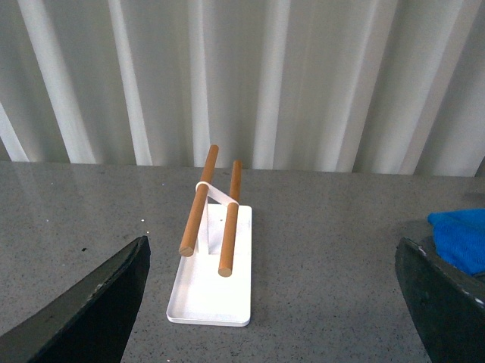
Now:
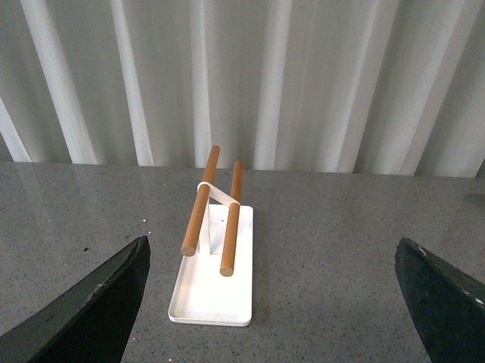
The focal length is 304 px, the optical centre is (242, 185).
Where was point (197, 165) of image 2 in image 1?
[196, 165]
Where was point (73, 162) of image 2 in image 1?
[72, 161]
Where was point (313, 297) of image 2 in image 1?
[312, 297]
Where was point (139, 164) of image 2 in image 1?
[138, 164]
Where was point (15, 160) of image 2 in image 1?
[13, 160]
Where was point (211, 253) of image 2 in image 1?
[210, 253]
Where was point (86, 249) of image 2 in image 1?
[84, 250]
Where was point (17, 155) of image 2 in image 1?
[15, 155]
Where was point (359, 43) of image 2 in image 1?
[358, 42]
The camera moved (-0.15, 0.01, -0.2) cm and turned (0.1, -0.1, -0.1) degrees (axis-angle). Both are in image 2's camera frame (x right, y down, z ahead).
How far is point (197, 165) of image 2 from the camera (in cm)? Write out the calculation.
Match in image 1: (196, 165)
Lens distortion: small
With the camera's turn undone = (196, 165) rotated by (-0.1, 0.1, 0.1) degrees = (197, 165)
Disparity in x = 197 - 197 = 0 px, too small to triangulate
Depth by eye: about 74.5 cm
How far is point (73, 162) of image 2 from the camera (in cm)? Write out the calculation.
Match in image 1: (72, 161)
Lens distortion: small
With the camera's turn undone = (72, 161) rotated by (-0.1, 0.1, 0.1) degrees = (73, 161)
Disparity in y = 161 - 162 = -1 px, too small to triangulate
Depth by eye: about 72.7 cm
